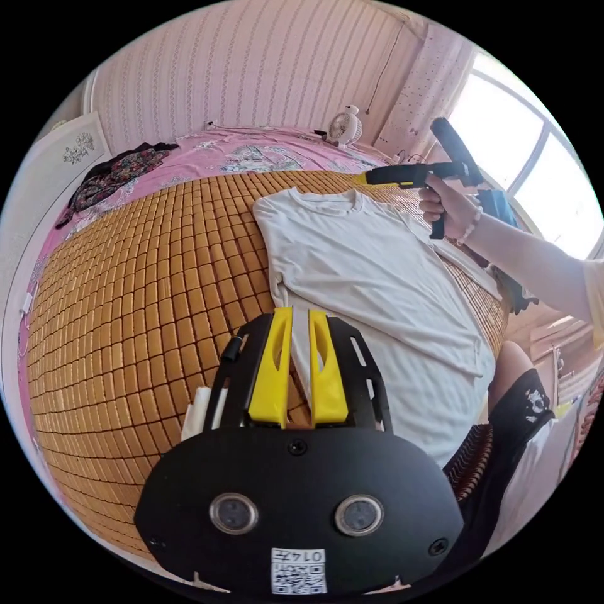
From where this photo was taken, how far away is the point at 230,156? Estimated at 63.5 cm.
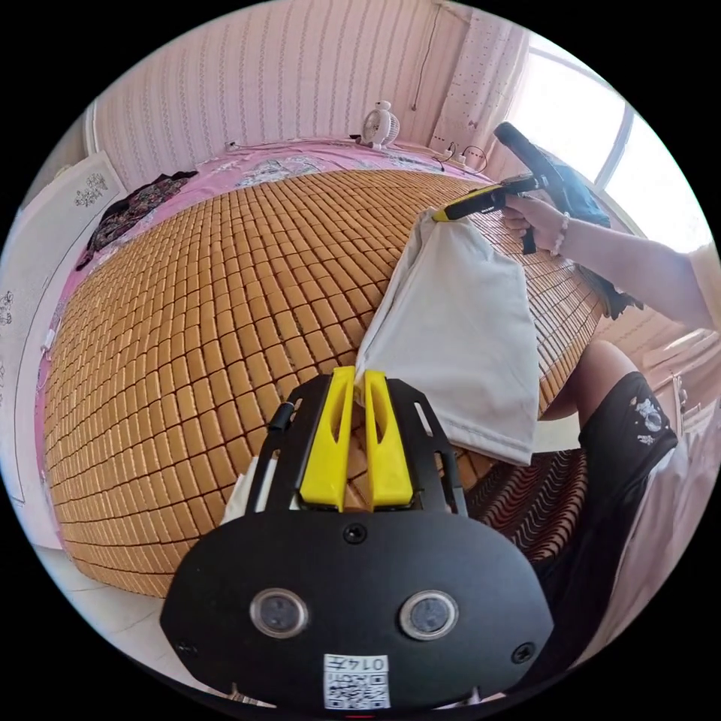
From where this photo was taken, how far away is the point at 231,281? Estimated at 33.0 cm.
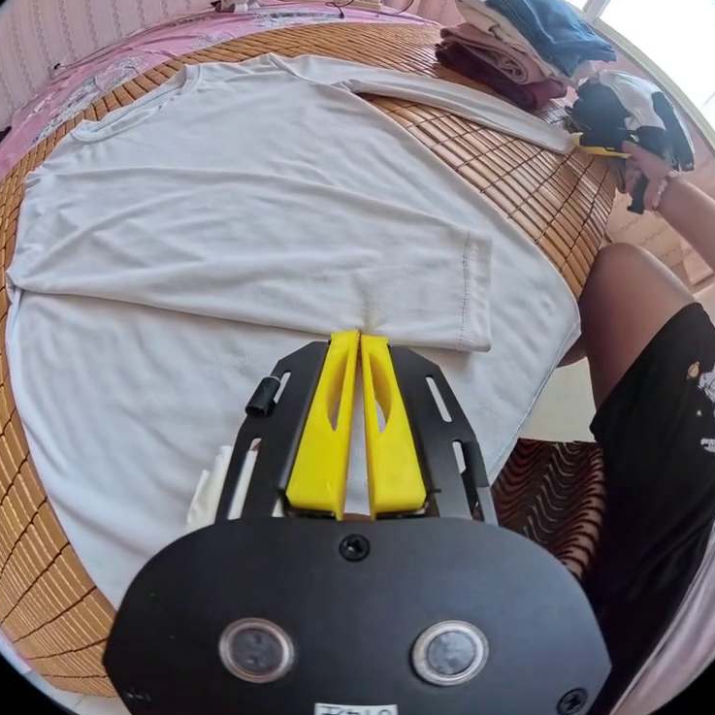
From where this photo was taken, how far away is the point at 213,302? Estimated at 21.3 cm.
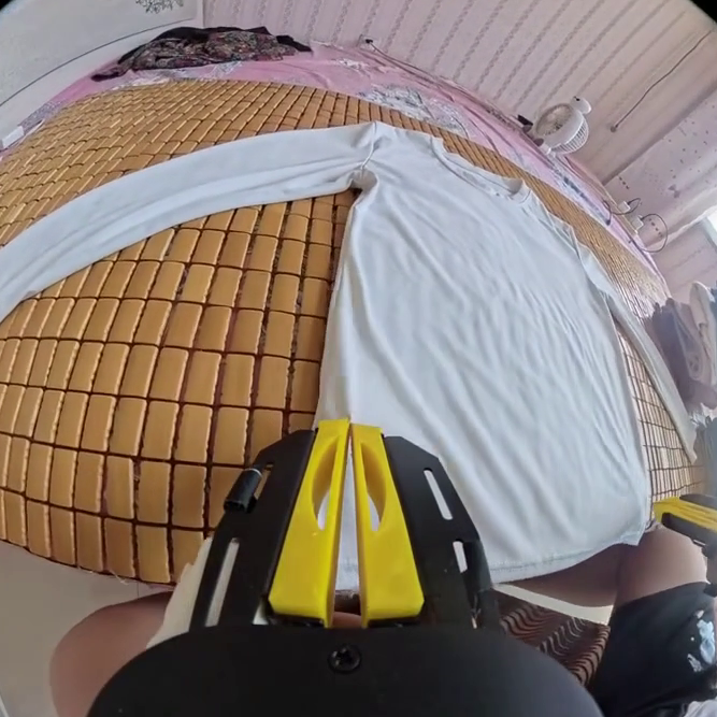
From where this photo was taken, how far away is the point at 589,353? Estimated at 45.2 cm.
